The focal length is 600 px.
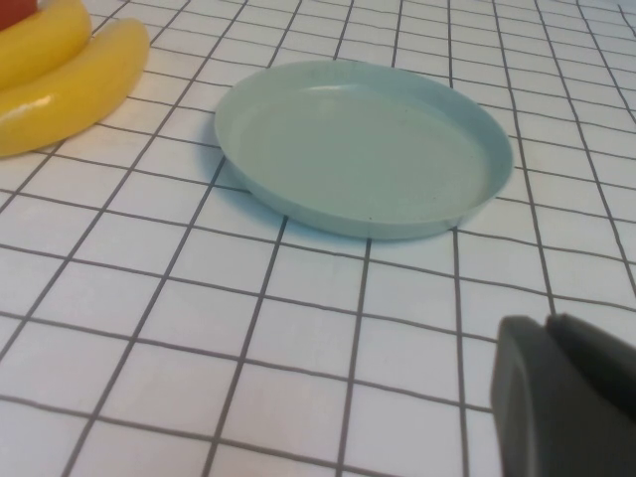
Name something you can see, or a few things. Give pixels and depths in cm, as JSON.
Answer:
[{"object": "bananas", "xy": [71, 85], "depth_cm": 36.9}, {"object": "blue-green plate", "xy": [363, 145], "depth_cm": 41.0}]

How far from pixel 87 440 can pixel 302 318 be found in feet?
0.361

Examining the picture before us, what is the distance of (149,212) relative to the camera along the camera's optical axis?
13.62 inches

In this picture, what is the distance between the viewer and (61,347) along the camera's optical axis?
10.69 inches

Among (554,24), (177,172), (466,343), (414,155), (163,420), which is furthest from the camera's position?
(554,24)

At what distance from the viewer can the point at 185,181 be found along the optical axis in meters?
0.370

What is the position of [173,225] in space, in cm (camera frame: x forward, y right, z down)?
(34.1, -8.1, -1.5)

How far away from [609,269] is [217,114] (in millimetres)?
253

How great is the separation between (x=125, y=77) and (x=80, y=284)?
16.6 centimetres

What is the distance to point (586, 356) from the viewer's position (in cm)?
9.5

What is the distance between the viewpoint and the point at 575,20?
0.640 metres

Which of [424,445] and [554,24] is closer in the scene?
[424,445]

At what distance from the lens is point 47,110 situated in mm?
357

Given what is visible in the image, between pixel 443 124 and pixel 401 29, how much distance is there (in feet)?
0.603

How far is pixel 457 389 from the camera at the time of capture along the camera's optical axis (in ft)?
0.895

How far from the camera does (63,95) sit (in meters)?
0.364

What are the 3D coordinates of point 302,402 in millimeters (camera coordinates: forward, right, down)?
(260, -6, 65)
